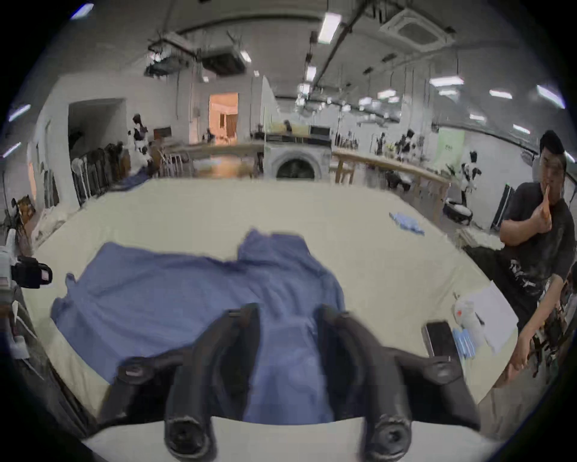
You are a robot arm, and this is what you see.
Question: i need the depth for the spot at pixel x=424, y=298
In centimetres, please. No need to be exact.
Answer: 29 centimetres

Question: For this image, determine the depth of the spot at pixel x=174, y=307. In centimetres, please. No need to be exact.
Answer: 24 centimetres

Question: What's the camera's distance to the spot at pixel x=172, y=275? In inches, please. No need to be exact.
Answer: 12 inches

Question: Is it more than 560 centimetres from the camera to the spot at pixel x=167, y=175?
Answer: Nope

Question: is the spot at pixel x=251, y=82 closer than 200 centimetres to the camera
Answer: Nope

